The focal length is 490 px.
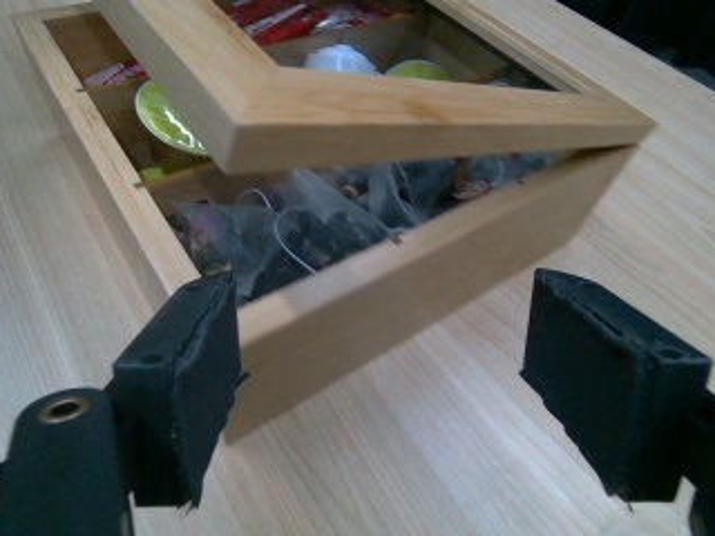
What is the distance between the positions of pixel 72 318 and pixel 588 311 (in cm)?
22.1

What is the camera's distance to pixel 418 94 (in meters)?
0.157

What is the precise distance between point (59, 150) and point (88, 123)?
114 mm

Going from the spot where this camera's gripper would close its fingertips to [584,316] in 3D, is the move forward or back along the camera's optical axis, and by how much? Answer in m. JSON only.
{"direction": "back", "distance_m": 0.032}

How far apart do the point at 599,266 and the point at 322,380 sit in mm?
186

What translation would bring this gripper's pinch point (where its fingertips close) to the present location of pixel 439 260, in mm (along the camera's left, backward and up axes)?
(-27, -80, 12)

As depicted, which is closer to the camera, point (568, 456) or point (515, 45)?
point (568, 456)

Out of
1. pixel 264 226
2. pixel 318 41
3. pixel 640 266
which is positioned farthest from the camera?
pixel 640 266

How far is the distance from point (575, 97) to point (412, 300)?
120mm

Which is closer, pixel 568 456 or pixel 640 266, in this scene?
pixel 568 456

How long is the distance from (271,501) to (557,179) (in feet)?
0.593

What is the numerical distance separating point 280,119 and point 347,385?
14.0cm

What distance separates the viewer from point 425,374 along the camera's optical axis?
0.232 m

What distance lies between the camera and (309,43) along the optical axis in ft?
0.865

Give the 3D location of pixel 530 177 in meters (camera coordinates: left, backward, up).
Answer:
(-0.076, -0.216, 0.040)

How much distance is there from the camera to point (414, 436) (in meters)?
0.212

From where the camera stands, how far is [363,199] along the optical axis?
21.2cm

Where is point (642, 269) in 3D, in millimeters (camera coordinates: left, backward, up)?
(-171, -296, -1)

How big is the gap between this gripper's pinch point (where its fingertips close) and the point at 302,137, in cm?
4.6

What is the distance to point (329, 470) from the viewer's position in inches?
7.80

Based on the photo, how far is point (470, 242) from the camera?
0.656 ft

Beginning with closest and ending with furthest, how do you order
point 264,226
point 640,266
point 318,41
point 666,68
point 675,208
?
point 264,226 → point 318,41 → point 640,266 → point 675,208 → point 666,68

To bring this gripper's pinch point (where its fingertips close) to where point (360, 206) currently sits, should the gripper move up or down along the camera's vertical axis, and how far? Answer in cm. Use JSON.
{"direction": "up", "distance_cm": 3.5}

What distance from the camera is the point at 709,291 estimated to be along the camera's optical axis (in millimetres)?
293

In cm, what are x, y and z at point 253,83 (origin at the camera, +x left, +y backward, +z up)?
(2.7, -12.5, 4.8)

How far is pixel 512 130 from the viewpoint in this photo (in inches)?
6.71

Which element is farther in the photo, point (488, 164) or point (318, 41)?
point (318, 41)
